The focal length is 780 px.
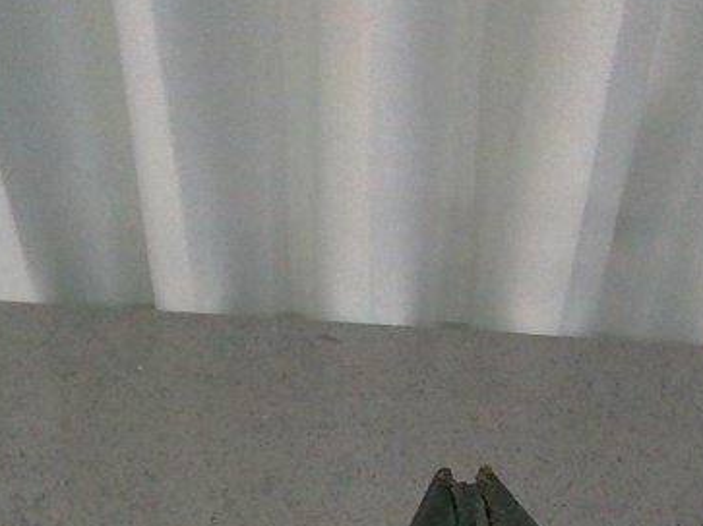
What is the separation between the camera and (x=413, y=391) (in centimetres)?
54.2

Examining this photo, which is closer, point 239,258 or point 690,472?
point 690,472

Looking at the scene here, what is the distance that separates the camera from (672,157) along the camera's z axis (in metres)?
0.565

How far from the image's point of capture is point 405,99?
0.539 metres

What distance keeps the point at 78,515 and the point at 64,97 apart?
30.6 centimetres

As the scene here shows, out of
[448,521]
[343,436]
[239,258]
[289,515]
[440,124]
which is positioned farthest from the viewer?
[239,258]

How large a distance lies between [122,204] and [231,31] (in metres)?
0.163

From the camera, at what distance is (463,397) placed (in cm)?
53.9

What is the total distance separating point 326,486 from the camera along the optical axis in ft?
1.486

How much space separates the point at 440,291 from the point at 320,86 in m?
0.185

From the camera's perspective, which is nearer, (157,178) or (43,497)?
(43,497)

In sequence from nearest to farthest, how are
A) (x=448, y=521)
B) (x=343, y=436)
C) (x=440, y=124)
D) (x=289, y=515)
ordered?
1. (x=448, y=521)
2. (x=289, y=515)
3. (x=343, y=436)
4. (x=440, y=124)

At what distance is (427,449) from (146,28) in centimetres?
32.8

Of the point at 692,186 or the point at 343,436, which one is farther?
the point at 692,186

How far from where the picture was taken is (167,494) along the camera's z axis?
443mm

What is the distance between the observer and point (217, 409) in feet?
1.705

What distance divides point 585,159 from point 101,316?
0.391 metres

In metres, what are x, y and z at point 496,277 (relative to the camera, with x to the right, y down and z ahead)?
(0.115, 0.012, 0.611)

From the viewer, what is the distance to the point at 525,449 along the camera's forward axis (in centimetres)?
48.8

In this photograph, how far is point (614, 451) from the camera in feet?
1.603

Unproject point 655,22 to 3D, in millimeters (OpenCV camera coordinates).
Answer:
(198, -157, 510)

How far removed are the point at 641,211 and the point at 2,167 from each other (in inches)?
18.74

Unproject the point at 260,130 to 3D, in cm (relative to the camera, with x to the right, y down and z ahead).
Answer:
(-6.5, -9.5, 57.5)
